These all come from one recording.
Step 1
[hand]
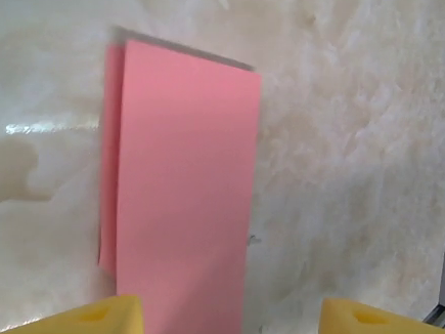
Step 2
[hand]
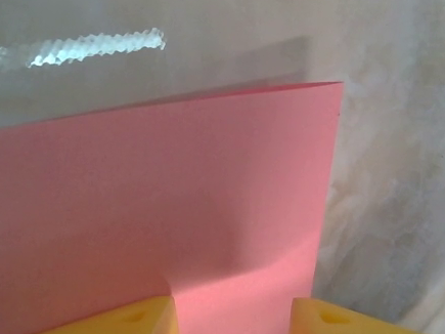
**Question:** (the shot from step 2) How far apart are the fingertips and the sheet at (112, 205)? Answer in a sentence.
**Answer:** The separation between the fingertips and the sheet at (112, 205) measures 4.0 centimetres.

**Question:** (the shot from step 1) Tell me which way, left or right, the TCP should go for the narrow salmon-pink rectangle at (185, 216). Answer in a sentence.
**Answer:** To center on the narrow salmon-pink rectangle at (185, 216), the arm must translate left.

